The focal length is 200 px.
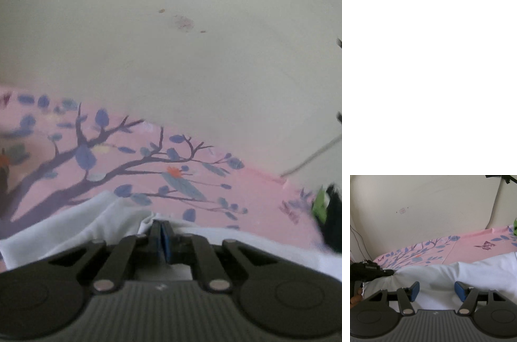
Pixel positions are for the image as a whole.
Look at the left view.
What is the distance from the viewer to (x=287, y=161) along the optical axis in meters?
0.441

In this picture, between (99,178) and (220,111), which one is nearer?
(99,178)

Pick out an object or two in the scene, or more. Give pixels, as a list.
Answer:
- white garment (72, 226)

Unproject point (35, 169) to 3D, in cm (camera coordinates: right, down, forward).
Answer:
(-14.9, -0.3, 18.0)

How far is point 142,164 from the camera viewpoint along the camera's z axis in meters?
0.281

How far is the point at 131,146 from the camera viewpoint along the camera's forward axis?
12.47 inches

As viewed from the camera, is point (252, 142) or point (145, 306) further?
point (252, 142)

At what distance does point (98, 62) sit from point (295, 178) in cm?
55.4

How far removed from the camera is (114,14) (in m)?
0.261

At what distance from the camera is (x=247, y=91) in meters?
0.352

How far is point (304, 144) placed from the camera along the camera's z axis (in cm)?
41.2

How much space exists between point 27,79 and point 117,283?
452mm

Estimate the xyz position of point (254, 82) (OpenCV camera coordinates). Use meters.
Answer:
(0.169, -0.178, 0.341)

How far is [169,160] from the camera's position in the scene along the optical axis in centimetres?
32.7

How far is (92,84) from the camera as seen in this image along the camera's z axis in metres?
0.337

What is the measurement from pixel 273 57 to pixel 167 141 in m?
0.284

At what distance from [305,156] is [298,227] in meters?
0.210

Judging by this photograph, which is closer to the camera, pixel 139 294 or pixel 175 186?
pixel 139 294
